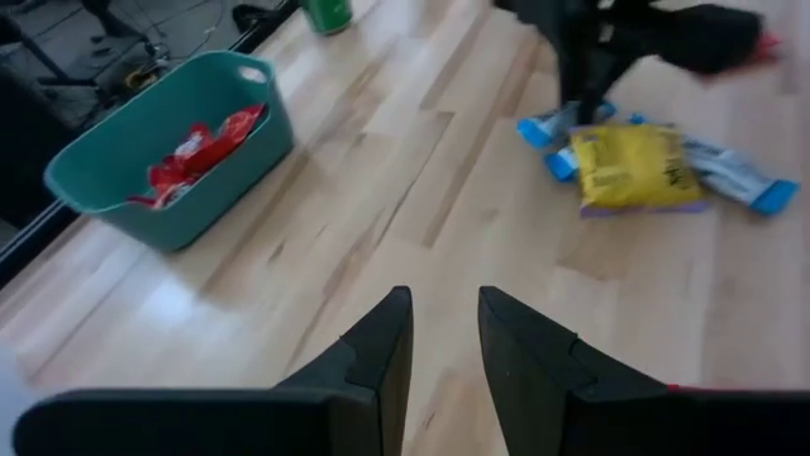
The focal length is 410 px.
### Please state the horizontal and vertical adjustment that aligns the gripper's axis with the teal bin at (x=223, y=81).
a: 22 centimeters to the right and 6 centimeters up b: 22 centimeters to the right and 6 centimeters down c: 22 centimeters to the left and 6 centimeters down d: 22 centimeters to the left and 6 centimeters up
d: 22 centimeters to the left and 6 centimeters up

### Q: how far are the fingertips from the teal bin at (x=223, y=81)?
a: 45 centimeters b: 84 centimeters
a: 45 centimeters

